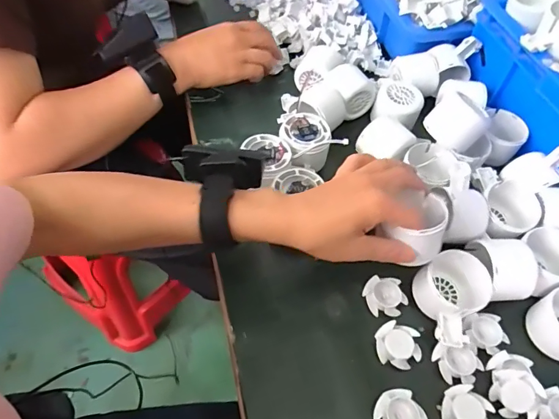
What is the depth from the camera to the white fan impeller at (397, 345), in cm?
38.5
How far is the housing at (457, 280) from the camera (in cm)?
40.2
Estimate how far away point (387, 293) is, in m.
0.405
